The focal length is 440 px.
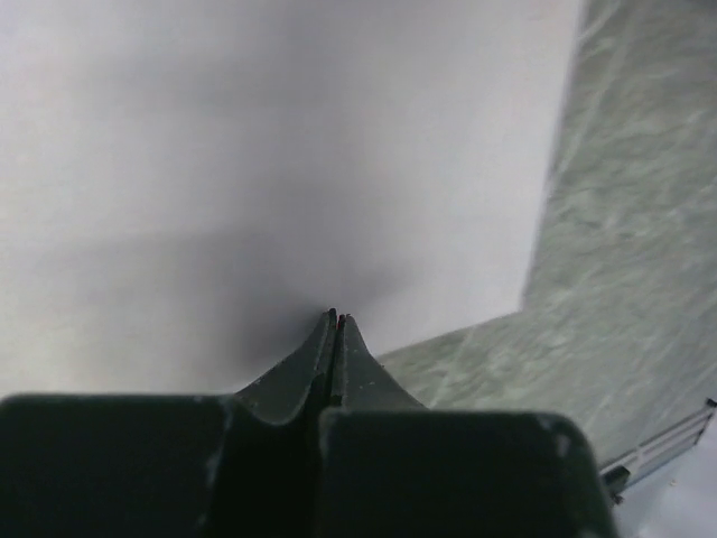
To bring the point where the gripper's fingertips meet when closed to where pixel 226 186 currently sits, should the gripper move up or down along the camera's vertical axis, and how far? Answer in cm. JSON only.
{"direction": "up", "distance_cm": 4.5}

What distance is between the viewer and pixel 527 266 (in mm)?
245

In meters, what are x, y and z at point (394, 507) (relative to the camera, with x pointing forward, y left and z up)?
(0.029, -0.003, -0.016)

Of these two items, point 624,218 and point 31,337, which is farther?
point 624,218

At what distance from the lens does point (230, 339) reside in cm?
16.7

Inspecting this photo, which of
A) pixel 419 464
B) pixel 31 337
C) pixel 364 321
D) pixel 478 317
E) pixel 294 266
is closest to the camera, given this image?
pixel 419 464

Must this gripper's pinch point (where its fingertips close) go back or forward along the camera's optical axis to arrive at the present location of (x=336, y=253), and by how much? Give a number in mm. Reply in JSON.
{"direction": "forward", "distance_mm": 29}

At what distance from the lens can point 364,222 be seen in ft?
0.587

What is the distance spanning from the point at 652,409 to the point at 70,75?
0.559 meters

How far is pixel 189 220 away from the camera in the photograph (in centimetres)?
13.9

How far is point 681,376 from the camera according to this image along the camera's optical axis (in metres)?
0.458

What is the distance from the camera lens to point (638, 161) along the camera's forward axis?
0.252 meters

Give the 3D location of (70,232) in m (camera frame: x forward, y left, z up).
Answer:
(0.121, 0.080, 0.011)

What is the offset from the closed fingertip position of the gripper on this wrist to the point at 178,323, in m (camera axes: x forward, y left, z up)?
(0.003, 0.056, 0.000)

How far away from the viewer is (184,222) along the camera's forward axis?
0.454 ft

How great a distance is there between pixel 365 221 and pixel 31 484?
0.510 ft

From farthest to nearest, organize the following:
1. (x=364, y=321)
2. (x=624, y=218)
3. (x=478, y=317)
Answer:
1. (x=624, y=218)
2. (x=478, y=317)
3. (x=364, y=321)

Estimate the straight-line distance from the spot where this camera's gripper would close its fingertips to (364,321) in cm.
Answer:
5.2

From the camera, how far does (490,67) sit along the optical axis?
174 mm

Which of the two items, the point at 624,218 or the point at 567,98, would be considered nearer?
the point at 567,98

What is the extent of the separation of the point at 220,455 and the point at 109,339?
12.7 centimetres

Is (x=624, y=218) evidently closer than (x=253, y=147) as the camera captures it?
No

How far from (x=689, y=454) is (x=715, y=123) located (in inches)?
21.52

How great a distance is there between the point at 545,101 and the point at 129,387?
0.207 m

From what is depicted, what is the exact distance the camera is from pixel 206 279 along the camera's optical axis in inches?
5.99

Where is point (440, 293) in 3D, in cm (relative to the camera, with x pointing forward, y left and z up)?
(21.9, -4.2, -1.1)

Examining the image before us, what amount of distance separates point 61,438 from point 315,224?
0.139m
